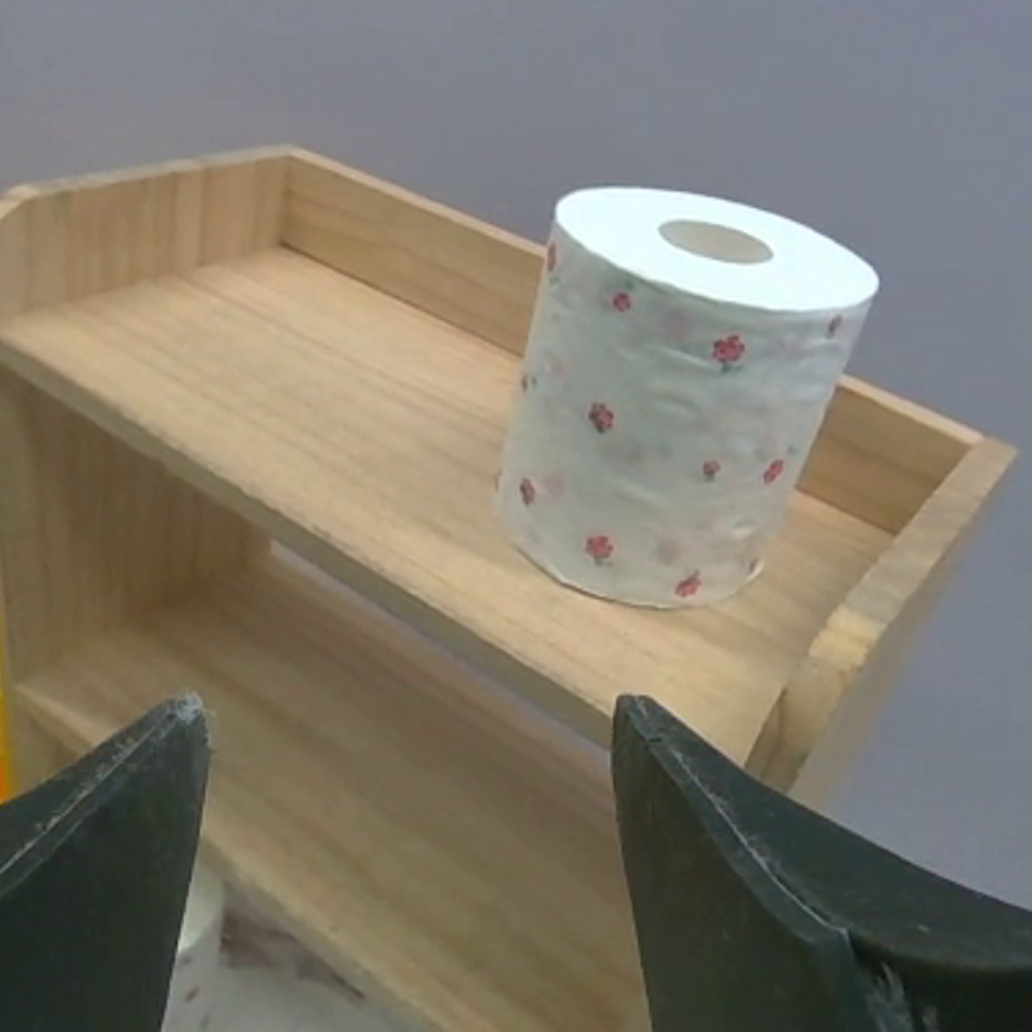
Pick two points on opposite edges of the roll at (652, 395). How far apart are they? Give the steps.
Physical size ≈ 10.0 cm
Edges: (524, 363), (813, 436)
Size in the image = √((813 - 524)² + (436 - 363)²) = 298 px
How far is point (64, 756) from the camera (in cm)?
65.5
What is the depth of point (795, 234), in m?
0.380
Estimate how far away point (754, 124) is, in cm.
55.6
